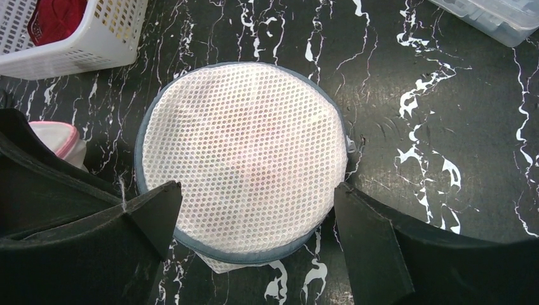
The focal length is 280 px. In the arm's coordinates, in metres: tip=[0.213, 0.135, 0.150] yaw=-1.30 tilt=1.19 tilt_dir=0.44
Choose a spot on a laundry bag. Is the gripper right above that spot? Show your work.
Laundry bag: at (242, 136)
Going straight down, the gripper lands at: (287, 198)
Gap right in the picture ≈ -0.032 m
Gap up in the picture ≈ 0.047 m
Picture right, in the arm's axes = (cos(yaw), sin(yaw)) = (cos(-1.30), sin(-1.30)) = (0.267, -0.964)
Picture up, in the arm's axes = (-sin(yaw), cos(yaw)) = (0.964, 0.267)
Move = gap right · picture right + gap up · picture up = -0.032 · (0.267, -0.964) + 0.047 · (0.964, 0.267) = (0.037, 0.043) m
Goal = tip + move = (0.213, 0.135) + (0.037, 0.043) = (0.250, 0.178) m
Distance to move = √(0.037² + 0.043²) = 0.057 m
Lined up (within 0.02 m)? 0.057 ≥ 0.02, so no
